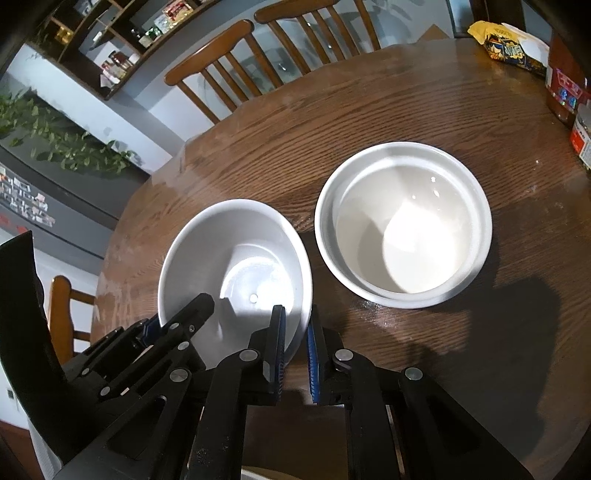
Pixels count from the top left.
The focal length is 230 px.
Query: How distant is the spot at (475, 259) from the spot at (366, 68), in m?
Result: 0.308 meters.
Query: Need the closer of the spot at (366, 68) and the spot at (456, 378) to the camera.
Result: The spot at (456, 378).
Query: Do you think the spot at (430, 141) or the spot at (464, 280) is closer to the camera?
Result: The spot at (464, 280).
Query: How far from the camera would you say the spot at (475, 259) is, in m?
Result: 0.068 meters.
